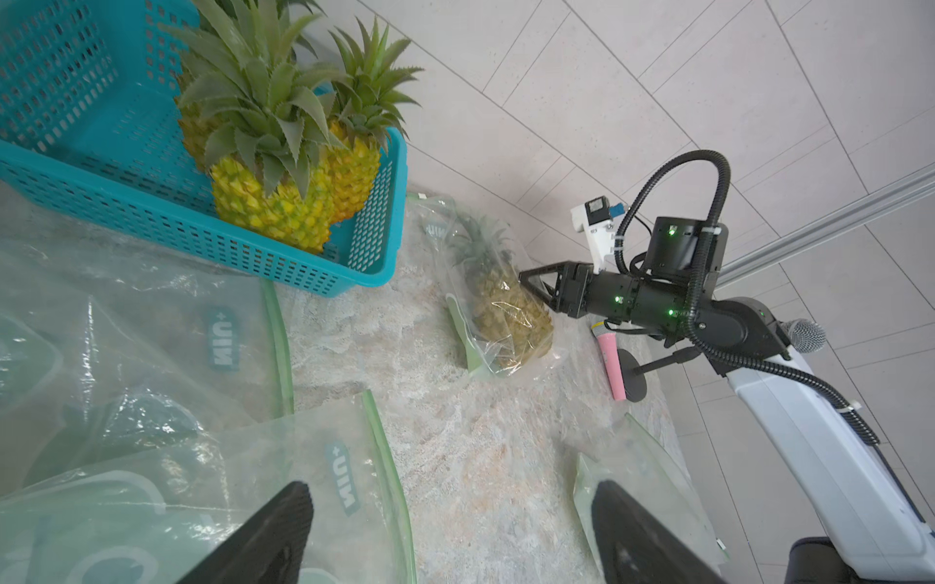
The distance from the fingertips to the green zip strip seen at (277, 327) is 32.4 cm.
The lateral correction needed for the bag seen at (504, 323) is to the right.
